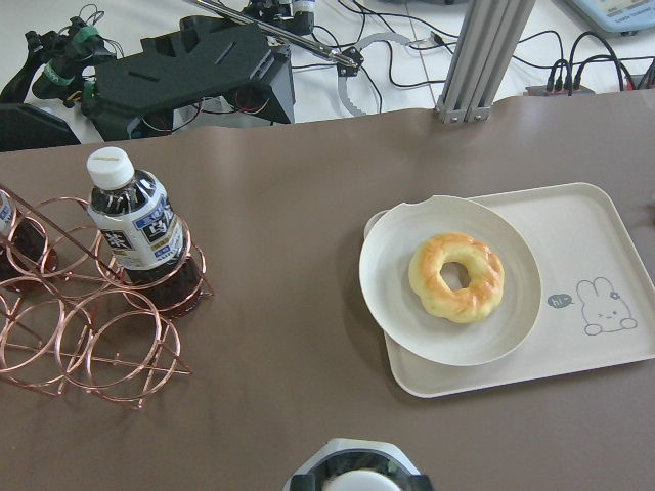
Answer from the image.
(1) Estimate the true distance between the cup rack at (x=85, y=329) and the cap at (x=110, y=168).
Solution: I'd say 9.6 inches.
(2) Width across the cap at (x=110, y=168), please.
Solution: About 1.2 inches, judging by the image.
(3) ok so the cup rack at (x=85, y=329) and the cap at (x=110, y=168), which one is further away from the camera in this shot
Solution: The cup rack, by depth.
